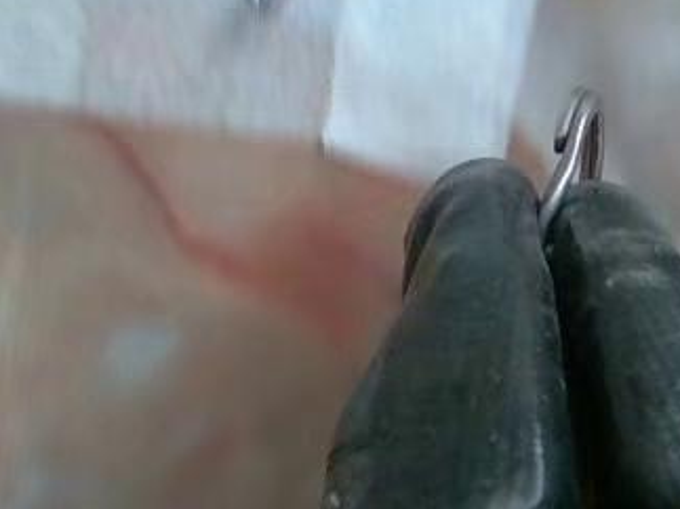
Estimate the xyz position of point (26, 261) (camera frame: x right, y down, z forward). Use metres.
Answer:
(-0.043, 0.001, 0.126)

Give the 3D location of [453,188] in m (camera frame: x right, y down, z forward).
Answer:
(0.012, -0.007, 0.091)

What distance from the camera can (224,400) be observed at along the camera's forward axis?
0.478ft

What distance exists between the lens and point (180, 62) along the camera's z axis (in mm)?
120

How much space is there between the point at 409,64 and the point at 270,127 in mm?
24

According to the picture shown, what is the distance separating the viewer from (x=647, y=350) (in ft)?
0.198

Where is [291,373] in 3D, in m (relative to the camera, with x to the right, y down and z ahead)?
(-0.008, 0.020, 0.148)

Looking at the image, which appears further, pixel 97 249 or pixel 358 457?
pixel 97 249

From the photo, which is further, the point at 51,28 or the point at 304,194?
the point at 304,194

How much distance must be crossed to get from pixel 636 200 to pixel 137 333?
8.2 cm

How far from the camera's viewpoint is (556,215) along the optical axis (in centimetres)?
8.6

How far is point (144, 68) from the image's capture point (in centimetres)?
11.9

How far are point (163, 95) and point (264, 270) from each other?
0.032 m

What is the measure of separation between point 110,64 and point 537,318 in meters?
0.077

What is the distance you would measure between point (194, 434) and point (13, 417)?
27mm

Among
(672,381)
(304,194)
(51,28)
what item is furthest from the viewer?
(304,194)

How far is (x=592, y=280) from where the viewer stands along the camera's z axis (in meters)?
0.068

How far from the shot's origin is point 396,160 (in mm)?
138

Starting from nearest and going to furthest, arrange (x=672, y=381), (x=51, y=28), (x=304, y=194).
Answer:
(x=672, y=381), (x=51, y=28), (x=304, y=194)

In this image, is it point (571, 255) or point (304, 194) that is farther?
point (304, 194)

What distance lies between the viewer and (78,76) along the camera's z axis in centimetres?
11.7

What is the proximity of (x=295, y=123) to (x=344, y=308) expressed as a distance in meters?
0.034

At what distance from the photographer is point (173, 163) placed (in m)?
0.126
